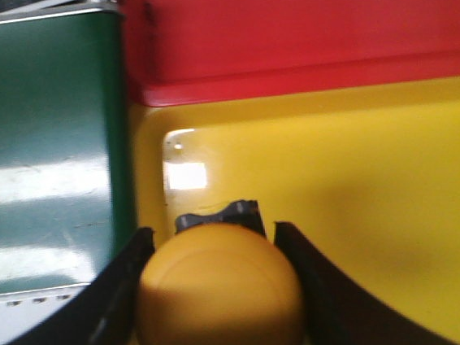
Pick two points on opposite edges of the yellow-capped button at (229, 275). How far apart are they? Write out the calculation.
Real size ≈ 3.4 cm
Opposite edges: (141, 275), (296, 275)
Size in the image = 296 − 141 = 155 px
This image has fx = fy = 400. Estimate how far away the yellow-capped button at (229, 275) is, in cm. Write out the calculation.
Depth = focal length × real size / size in the image = 400 × 3.4 / 155 = 8.8 cm
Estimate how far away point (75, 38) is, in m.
0.227
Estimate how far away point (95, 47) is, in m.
0.226
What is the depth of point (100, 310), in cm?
7.4
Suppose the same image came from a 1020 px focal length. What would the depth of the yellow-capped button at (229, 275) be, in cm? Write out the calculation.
Depth = focal length × real size / size in the image = 1020 × 3.4 / 155 = 22.4 cm
